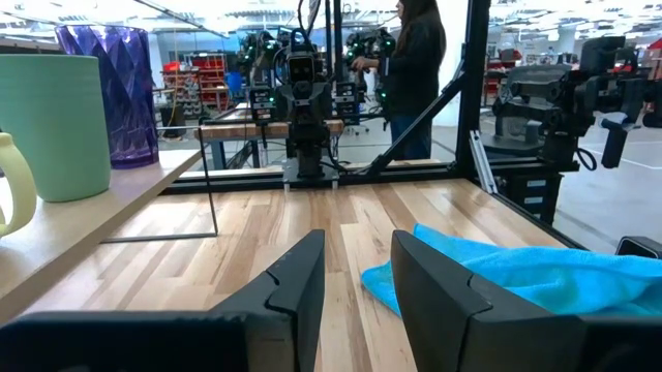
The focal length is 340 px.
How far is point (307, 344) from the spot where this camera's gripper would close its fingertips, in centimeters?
4.3

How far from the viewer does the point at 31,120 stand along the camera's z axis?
10.72 inches

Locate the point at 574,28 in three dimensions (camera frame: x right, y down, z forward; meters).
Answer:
(3.042, -2.026, 4.175)

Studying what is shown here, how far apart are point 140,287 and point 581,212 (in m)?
3.093

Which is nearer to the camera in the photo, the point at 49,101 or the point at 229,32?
the point at 49,101

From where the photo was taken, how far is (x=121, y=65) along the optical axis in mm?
379

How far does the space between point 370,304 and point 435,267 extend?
32.0cm

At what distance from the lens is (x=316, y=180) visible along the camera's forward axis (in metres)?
0.758

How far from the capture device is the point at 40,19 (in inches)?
166.91

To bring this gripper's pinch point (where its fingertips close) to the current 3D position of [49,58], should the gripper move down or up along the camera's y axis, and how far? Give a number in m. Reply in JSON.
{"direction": "up", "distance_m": 0.124}

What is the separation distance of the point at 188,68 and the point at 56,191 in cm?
482.6

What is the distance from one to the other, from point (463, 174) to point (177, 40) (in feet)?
15.942

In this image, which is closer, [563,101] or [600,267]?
[600,267]

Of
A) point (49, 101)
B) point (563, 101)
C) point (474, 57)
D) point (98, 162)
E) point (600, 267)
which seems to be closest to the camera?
point (49, 101)

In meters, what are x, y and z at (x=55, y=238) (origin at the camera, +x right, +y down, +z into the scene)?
(-0.196, 0.035, 0.233)

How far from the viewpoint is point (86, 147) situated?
301mm

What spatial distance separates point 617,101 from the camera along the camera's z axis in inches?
25.13

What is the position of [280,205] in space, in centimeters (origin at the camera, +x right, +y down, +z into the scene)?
(-10.6, 3.3, 67.8)

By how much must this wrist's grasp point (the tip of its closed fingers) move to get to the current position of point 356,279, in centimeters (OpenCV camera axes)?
(1.9, 9.6, 31.4)

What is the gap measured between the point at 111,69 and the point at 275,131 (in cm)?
140.8

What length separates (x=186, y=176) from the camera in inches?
32.74

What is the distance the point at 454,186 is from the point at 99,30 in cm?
67.8

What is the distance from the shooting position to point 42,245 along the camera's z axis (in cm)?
22.3

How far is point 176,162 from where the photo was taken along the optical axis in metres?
0.429

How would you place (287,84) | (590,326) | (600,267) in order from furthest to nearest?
(287,84) > (600,267) > (590,326)

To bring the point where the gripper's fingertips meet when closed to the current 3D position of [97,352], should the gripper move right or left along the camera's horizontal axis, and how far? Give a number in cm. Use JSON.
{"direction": "left", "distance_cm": 3.5}

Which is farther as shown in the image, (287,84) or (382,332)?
(287,84)
